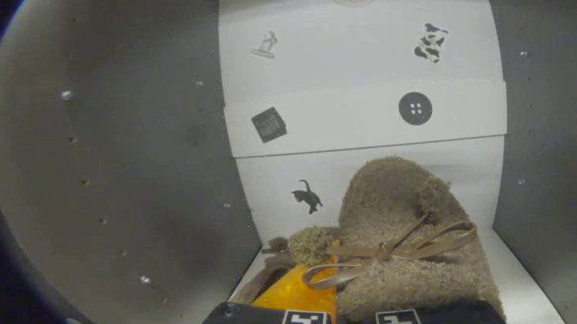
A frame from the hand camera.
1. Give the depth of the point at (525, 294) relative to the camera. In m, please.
Approx. 0.140 m
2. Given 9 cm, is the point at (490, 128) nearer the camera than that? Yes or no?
No
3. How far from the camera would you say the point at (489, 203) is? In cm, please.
Approx. 25.2 cm
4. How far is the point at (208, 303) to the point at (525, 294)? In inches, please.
Approx. 13.2 in
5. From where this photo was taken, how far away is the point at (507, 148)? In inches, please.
Approx. 8.6 in
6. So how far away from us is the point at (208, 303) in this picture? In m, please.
Approx. 0.228 m
